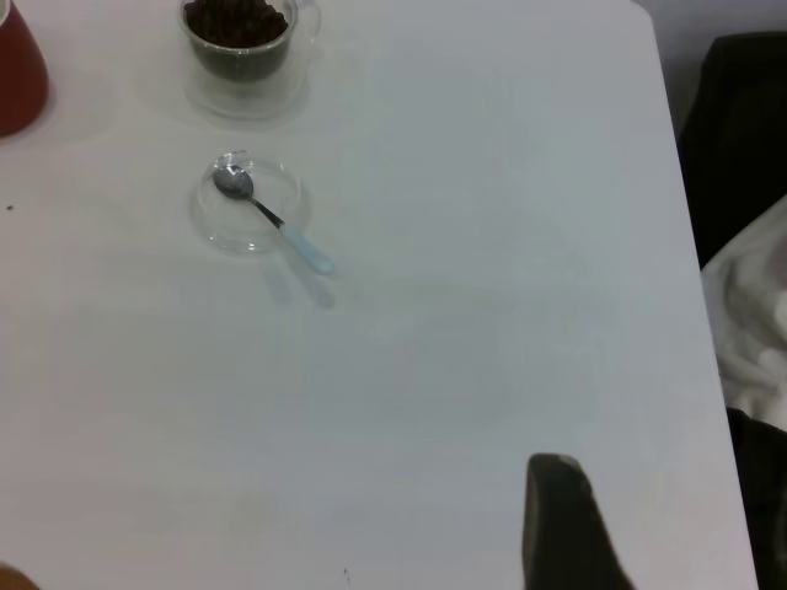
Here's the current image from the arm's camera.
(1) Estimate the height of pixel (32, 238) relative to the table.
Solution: 0.0 cm
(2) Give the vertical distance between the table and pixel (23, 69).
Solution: 5.1 cm
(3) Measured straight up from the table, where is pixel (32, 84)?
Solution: 3.3 cm
